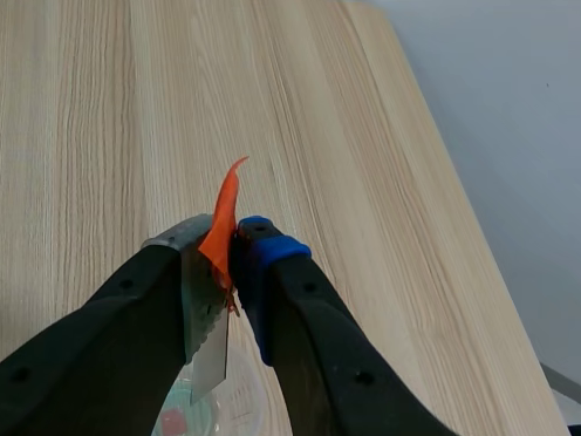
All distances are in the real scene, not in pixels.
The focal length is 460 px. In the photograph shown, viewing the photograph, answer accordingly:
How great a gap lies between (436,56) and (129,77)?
1.706 ft

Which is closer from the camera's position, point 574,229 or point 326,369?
point 326,369

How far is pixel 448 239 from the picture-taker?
555 mm

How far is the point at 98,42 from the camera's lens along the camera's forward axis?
0.534 m

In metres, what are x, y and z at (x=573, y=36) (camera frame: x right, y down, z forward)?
(0.415, -0.266, 0.681)

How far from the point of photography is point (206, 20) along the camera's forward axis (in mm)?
609

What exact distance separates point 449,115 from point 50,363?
0.884m

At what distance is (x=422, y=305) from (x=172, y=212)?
282 millimetres

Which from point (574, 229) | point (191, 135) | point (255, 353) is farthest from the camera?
point (574, 229)

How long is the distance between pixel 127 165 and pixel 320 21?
1.268 ft

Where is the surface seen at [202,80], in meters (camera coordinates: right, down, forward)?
(-0.108, -0.168, 0.556)

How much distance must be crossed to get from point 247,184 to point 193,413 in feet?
0.787

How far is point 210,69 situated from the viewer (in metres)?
0.568

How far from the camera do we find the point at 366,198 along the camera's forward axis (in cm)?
54.7

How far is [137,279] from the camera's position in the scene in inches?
3.57

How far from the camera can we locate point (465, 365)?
479mm

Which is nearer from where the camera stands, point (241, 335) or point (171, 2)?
point (241, 335)

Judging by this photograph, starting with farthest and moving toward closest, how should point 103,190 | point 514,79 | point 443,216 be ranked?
1. point 514,79
2. point 443,216
3. point 103,190

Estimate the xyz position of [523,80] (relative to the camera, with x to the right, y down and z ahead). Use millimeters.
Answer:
(379, -225, 755)

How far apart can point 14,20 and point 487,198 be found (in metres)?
0.868

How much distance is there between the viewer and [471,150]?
889 millimetres

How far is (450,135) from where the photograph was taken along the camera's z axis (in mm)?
885
